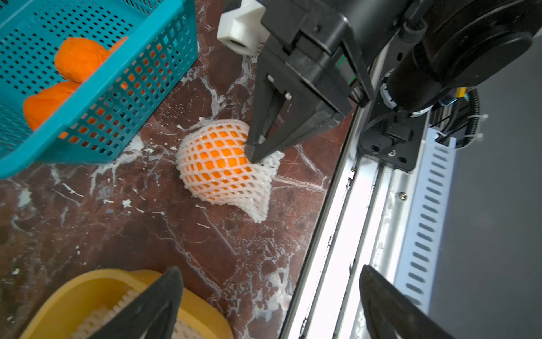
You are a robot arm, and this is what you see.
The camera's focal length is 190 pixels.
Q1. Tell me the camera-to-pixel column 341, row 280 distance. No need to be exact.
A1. 8 inches

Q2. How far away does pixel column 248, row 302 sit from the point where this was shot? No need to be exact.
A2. 8 inches

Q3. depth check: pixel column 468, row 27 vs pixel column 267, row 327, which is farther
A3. pixel column 267, row 327

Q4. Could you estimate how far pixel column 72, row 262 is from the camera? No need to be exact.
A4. 8 inches

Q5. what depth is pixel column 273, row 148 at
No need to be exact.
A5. 6 inches

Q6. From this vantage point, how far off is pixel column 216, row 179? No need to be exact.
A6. 7 inches

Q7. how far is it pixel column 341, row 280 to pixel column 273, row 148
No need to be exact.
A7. 6 inches

